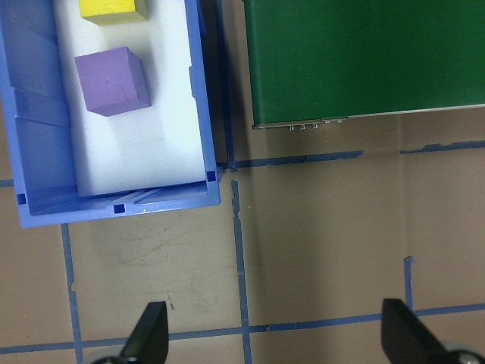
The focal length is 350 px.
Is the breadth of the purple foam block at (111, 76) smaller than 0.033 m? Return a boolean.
False
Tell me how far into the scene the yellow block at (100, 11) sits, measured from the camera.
~0.394 m
